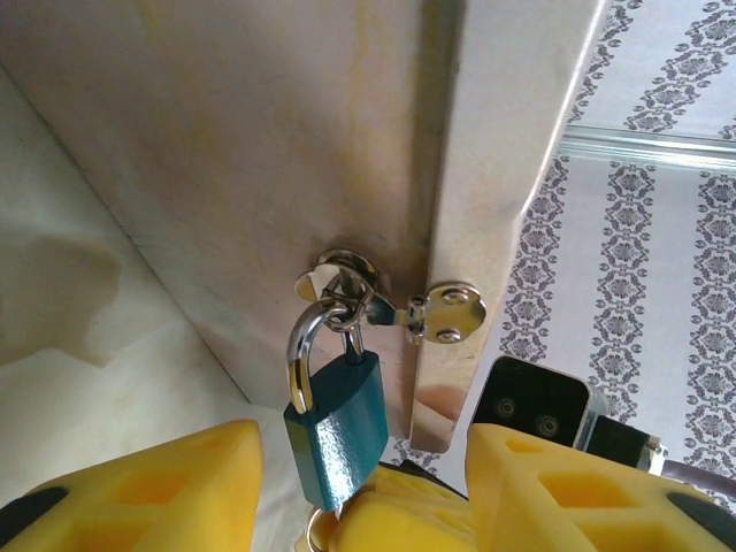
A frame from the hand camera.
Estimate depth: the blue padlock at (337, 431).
8.6 centimetres

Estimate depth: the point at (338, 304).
8.6 centimetres

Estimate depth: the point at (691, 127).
68.2 centimetres

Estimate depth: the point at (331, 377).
9.2 centimetres

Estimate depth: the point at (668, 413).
64.6 centimetres

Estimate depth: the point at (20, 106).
7.6 centimetres

